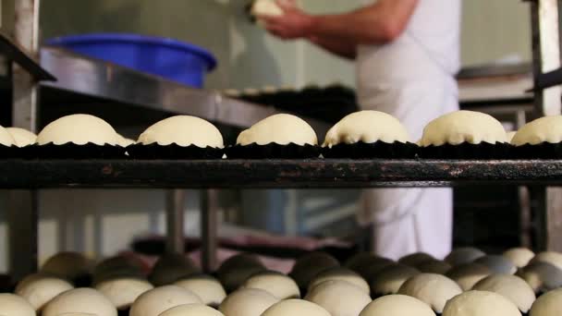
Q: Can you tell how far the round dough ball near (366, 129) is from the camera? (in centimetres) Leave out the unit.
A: 114.0
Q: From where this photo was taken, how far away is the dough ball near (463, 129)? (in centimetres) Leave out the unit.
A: 113.2
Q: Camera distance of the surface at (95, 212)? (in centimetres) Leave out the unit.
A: 235.0
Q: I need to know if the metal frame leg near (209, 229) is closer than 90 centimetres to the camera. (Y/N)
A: N
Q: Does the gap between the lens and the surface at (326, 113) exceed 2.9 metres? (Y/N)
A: N
